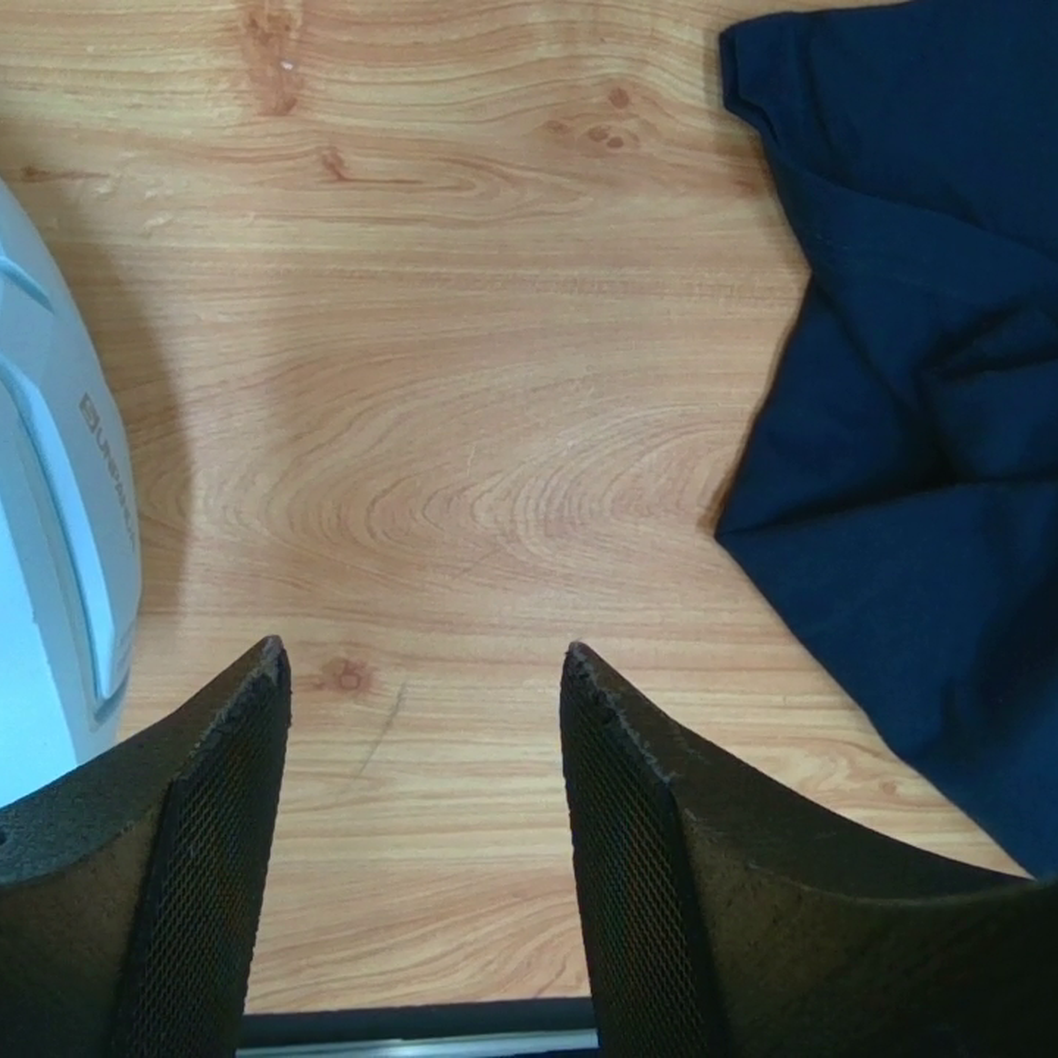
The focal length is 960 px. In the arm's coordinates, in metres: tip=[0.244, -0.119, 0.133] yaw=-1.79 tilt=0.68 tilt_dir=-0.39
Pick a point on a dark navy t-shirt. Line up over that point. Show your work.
Dark navy t-shirt: at (1038, 519)
Spot straight below the gripper: (365, 516)
Gap right in the picture ≈ 0.202 m
Gap up in the picture ≈ -0.001 m
Picture right, in the arm's axes = (cos(yaw), sin(yaw)) = (cos(-1.79), sin(-1.79)) = (-0.217, -0.976)
Picture up, in the arm's axes = (-sin(yaw), cos(yaw)) = (0.976, -0.217)
Move = gap right × picture right + gap up × picture up = 0.202 × (-0.217, -0.976) + (-0.001) × (0.976, -0.217) = (-0.045, -0.197) m
Goal = tip + move = (0.244, -0.119) + (-0.045, -0.197) = (0.199, -0.316) m
Length of the move = √((-0.045)² + (-0.197)²) = 0.202 m
Lined up already (within 0.02 m)? 0.202 ≥ 0.02, so no
